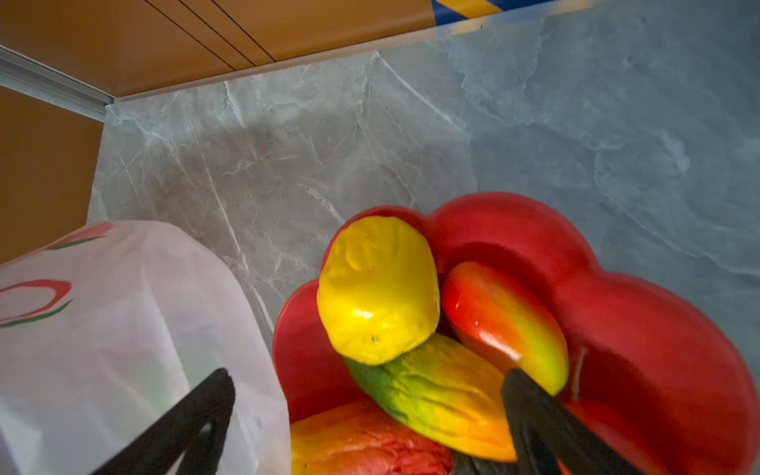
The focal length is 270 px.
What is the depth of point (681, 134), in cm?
15.9
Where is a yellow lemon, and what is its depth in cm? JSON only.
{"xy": [378, 299], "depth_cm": 13.3}
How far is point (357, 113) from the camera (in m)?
0.253
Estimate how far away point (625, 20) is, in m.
0.176
